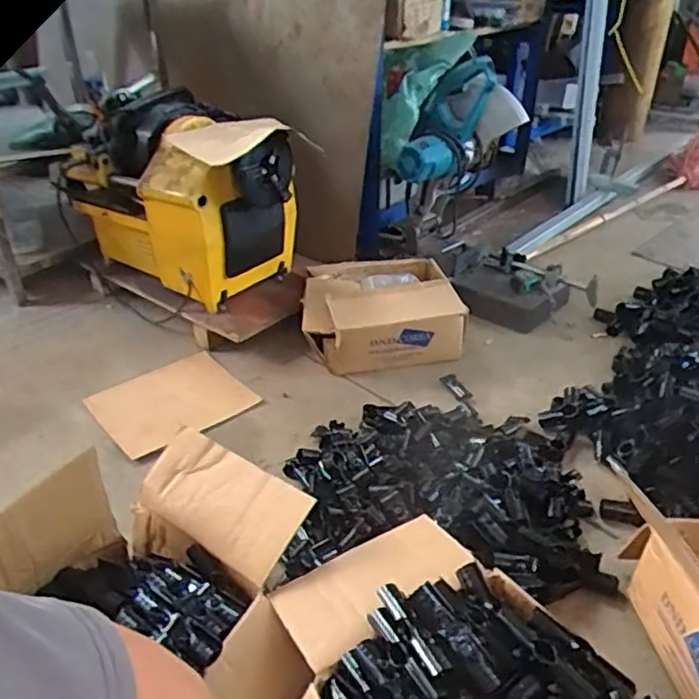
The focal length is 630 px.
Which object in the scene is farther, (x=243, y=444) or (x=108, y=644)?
(x=243, y=444)

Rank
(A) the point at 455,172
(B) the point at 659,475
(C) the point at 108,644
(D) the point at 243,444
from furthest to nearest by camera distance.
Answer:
(A) the point at 455,172 → (D) the point at 243,444 → (B) the point at 659,475 → (C) the point at 108,644

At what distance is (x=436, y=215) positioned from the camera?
1871 mm

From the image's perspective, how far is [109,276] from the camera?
1.824m

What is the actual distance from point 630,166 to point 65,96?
6.973 ft

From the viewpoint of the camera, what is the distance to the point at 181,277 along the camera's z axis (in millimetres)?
1573

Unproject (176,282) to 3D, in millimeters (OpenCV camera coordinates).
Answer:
(-441, -171, 1606)

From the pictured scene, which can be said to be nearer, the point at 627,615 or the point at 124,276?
the point at 627,615

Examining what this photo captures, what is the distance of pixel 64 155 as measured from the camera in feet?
5.705

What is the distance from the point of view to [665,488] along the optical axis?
3.652 ft

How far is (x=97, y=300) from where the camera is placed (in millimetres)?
1836

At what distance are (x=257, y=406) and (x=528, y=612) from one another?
734 millimetres

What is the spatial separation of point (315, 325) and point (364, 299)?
0.485 ft

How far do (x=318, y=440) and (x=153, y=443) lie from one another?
1.244 feet

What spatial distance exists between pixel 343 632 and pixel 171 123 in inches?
49.20

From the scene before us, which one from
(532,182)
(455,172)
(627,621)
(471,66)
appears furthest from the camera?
(532,182)

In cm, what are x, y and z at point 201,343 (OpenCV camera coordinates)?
(-38.2, -1.4, 163.2)

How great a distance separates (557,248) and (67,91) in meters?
1.852

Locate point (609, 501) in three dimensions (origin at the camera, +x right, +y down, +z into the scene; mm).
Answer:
(456, 267, 1108)

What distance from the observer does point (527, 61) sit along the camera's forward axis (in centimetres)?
260.6

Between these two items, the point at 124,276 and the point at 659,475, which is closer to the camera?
the point at 659,475

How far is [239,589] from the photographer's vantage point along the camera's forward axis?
32.59 inches

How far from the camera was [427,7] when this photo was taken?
1.718 metres
